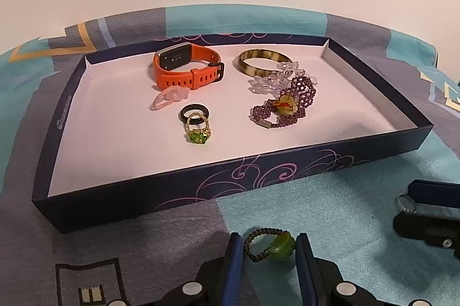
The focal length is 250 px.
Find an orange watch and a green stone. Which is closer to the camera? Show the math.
Orange watch: at (175, 56), depth ≈ 21.8 cm
Green stone: at (282, 245), depth ≈ 12.2 cm
Depths: 12.2 < 21.8
Answer: green stone
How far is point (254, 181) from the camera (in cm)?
14.3
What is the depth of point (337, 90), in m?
0.252
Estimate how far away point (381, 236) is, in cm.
14.5
